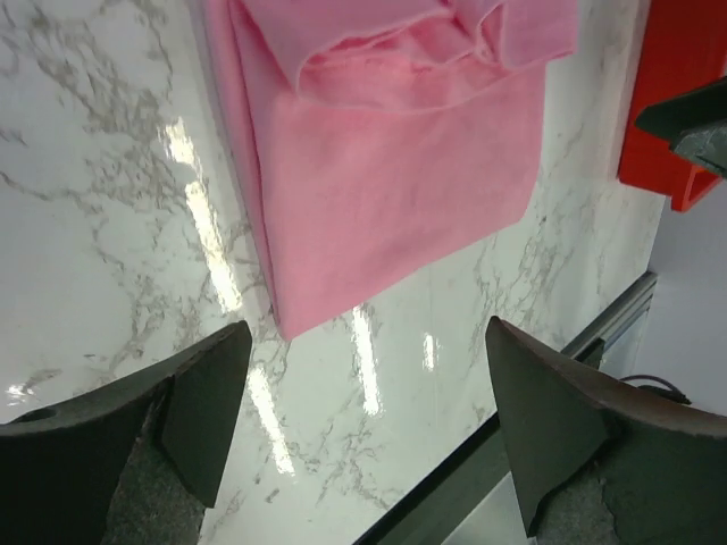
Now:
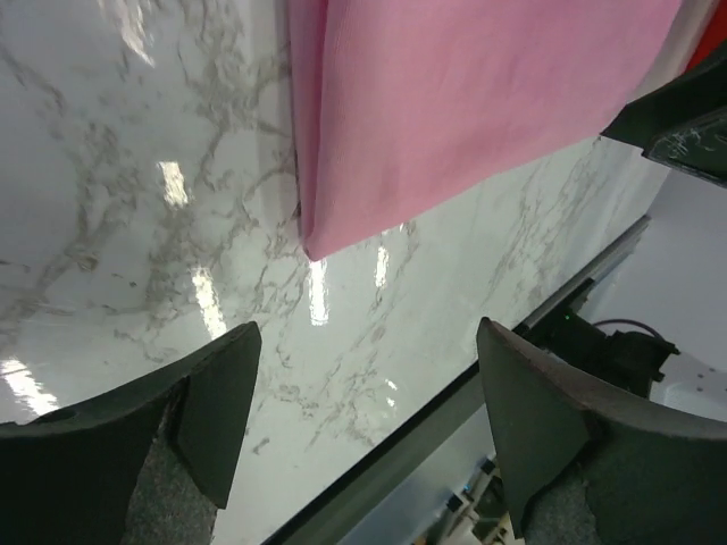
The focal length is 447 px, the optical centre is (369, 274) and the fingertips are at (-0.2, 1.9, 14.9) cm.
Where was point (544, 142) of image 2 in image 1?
[458, 239]
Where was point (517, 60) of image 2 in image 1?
[415, 190]
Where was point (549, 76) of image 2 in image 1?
[445, 195]
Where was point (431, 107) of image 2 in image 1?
[353, 231]
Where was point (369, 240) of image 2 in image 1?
[334, 323]
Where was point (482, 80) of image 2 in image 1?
[390, 207]
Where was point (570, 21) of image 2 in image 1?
[450, 159]
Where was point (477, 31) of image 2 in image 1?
[377, 180]
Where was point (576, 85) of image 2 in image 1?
[470, 197]
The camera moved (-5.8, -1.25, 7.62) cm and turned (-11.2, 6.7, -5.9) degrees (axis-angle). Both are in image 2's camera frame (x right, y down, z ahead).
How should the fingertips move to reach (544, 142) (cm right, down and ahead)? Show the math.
Match in image 1: (458, 239)
Lens distortion: small
Corrected for the turn = (458, 239) rotated by (11.2, -6.7, 5.9) degrees = (414, 157)
Disparity in x = 414 - 544 = -130 px
Pixels from centre = 414 - 369 = 45 px
Depth = (focal length · move right - pixels from centre · move ahead) / disparity = (447 · (-5.8) - 45 · 7.62) / (-130) = (-2592.6 - 342.9) / (-130) = -2935.5 / (-130) = 22.6 cm
Right of the camera = (x - centre x) · depth / focal length = (544 - 369) · 22.6 / 447 = 8.8 cm
Down from the camera = (y - centre y) · depth / focal length = (142 - 274) · 22.6 / 447 = -6.7 cm
From the fingertips = (right, down, depth) - fingertips = (8.8, -6.7, 22.6) - (-0.2, 1.9, 14.9) = (9.0, -8.6, 7.7) cm
Between the fingers? no
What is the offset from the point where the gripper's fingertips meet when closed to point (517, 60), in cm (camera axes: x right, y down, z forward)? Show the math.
Match in image 1: (415, 190)
Lens distortion: small
Corrected for the turn = (415, 190) rotated by (11.2, -6.7, 5.9) degrees = (377, 99)
Disparity in x = 377 - 517 = -140 px
Pixels from centre = 377 - 369 = 8 px
Depth = (focal length · move right - pixels from centre · move ahead) / disparity = (447 · (-5.8) - 8 · 7.62) / (-140) = (-2592.6 - 60.96) / (-140) = -2653.56 / (-140) = 19.0 cm
Right of the camera = (x - centre x) · depth / focal length = (517 - 369) · 19.0 / 447 = 6.3 cm
Down from the camera = (y - centre y) · depth / focal length = (60 - 274) · 19.0 / 447 = -9.1 cm
From the fingertips = (right, down, depth) - fingertips = (6.3, -9.1, 19.0) - (-0.2, 1.9, 14.9) = (6.5, -11.0, 4.1) cm
Between the fingers? no
